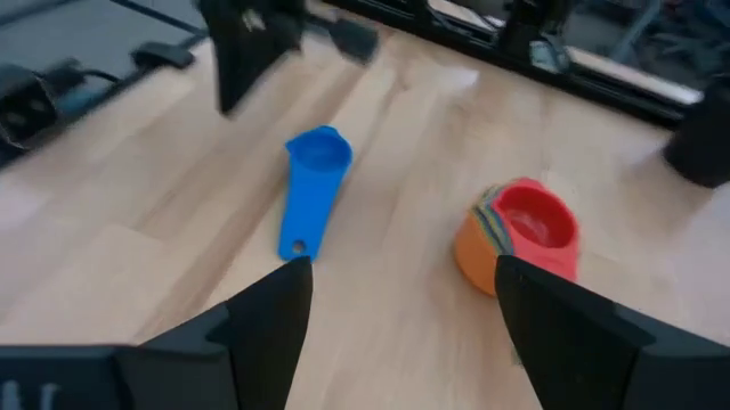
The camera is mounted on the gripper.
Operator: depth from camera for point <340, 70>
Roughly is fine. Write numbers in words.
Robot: forty-four centimetres
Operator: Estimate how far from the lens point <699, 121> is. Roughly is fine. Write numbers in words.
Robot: forty-two centimetres
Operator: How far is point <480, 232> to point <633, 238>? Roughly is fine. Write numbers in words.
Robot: twenty-one centimetres
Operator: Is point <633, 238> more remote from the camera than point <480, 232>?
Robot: yes
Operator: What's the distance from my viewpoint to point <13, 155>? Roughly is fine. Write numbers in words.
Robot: twenty-seven centimetres
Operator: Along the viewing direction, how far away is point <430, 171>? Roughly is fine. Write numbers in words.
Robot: thirty-six centimetres
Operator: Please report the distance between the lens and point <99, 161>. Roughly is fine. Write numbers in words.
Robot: twenty-eight centimetres
